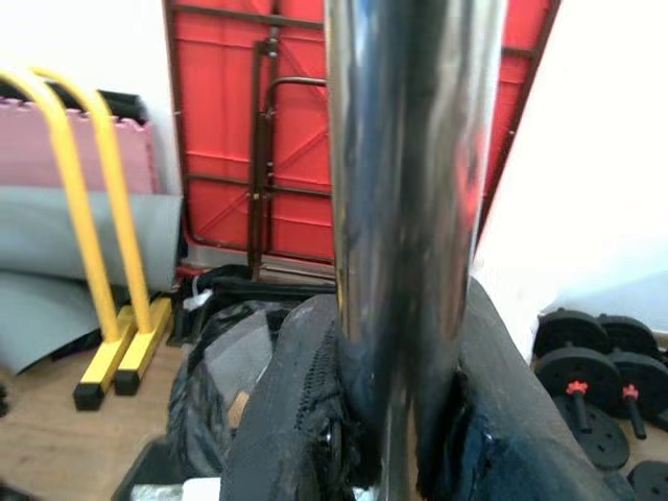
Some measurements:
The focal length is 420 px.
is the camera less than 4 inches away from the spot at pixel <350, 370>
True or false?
True.
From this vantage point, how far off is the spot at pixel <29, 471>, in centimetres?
87.6
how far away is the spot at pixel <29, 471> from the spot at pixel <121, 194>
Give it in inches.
23.8
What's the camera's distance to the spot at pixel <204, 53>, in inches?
39.7
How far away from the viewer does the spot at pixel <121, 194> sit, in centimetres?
94.1
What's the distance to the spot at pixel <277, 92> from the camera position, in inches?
40.3
